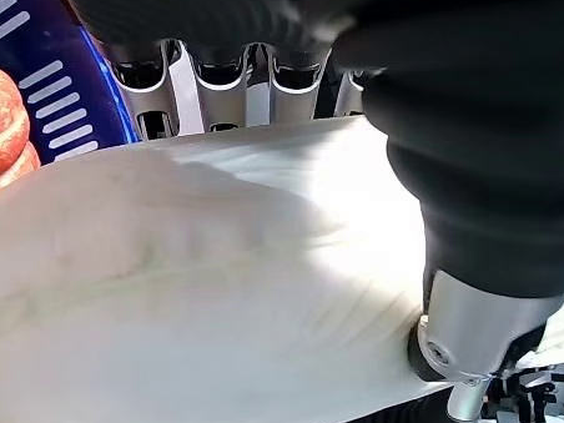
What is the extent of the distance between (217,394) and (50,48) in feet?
1.233

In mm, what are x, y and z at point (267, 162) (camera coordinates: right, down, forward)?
(-4, -13, 109)

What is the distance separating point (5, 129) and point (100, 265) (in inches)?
10.87

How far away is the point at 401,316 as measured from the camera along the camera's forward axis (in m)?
0.106

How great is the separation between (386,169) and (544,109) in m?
0.067

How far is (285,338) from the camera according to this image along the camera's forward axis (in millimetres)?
97

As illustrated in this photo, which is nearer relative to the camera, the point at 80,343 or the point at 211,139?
the point at 80,343

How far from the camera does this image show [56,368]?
8.9 centimetres

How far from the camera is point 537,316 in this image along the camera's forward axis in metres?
0.078

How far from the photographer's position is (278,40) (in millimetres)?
75

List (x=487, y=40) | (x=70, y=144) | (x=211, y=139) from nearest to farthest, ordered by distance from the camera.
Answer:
(x=487, y=40), (x=211, y=139), (x=70, y=144)

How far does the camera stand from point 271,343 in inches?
3.80

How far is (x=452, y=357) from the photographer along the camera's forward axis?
0.316ft

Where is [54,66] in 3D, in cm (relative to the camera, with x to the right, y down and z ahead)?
(-21.0, -13.2, 36.6)

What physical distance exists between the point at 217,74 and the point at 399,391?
10.7cm

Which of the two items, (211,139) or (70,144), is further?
(70,144)

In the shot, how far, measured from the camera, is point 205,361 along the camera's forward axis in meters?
0.094

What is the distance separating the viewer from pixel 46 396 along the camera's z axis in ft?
0.292

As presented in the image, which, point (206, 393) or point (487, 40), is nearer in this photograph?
point (487, 40)

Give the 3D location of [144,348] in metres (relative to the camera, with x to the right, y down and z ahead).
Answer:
(-0.034, 0.034, 0.091)

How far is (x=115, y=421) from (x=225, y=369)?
0.030m

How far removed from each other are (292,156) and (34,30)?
352mm

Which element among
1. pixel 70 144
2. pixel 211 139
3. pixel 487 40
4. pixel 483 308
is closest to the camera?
pixel 487 40
